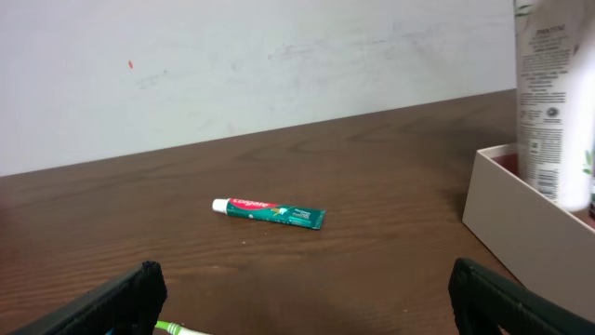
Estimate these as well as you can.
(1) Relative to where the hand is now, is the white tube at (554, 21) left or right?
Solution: Right.
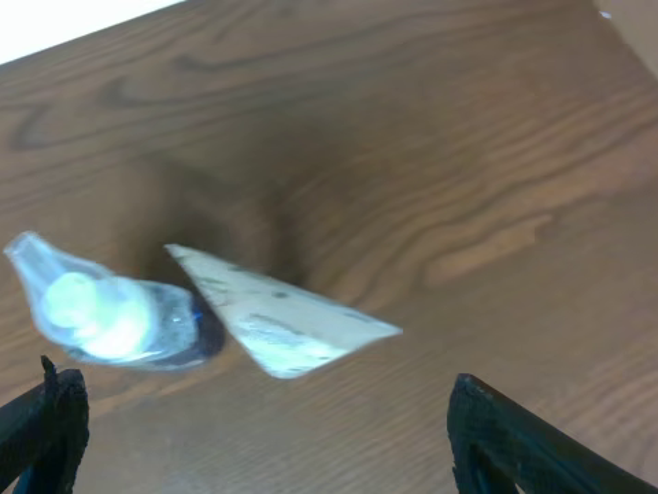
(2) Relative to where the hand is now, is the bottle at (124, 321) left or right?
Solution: Left.
